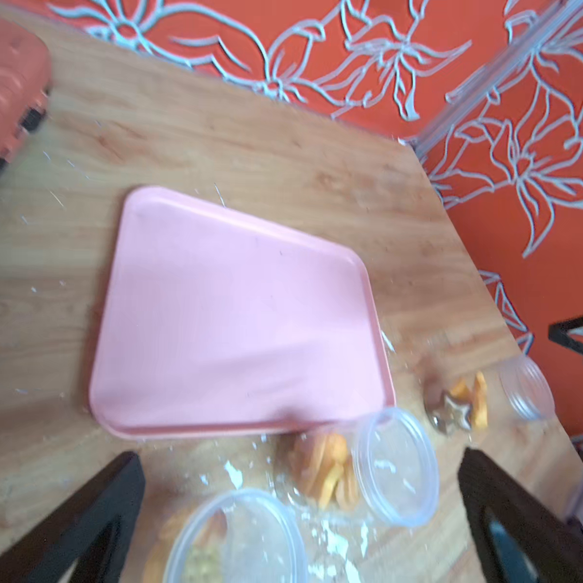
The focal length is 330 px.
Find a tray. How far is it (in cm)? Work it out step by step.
Pixel: (241, 343)
Opposite edges: (236, 211), (243, 433)
Apparent size = √((243 - 236)² + (433 - 211)²) = 222 px
Physical size ≈ 22.3 cm
Depth = focal length · physical size / apparent size = 330 · 22.3 / 222 = 33.1 cm
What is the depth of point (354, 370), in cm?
38.3
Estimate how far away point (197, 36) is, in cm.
45.8
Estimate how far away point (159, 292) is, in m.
0.296
